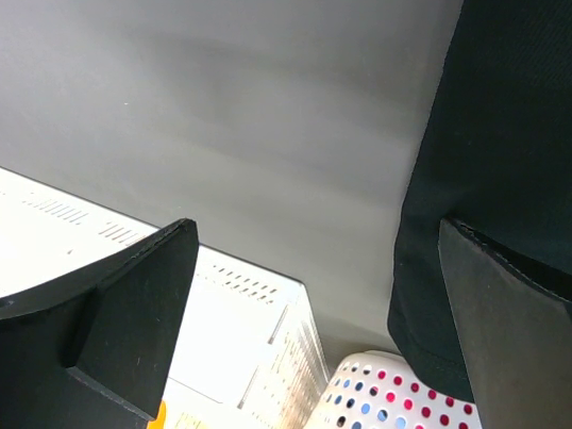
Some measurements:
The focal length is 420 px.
1. which way does the white basket seen at <375, 392> need to move to get to the black cloth seen at <534, 151>? left or right?
right
2. Answer farther or closer: relative to the camera, which way must the black cloth seen at <534, 151> move to reach the white basket seen at <375, 392>?
farther
3. Tell me whether the black cloth seen at <534, 151> needs to go down or up in the image to reach the white basket seen at <375, 392>.
down
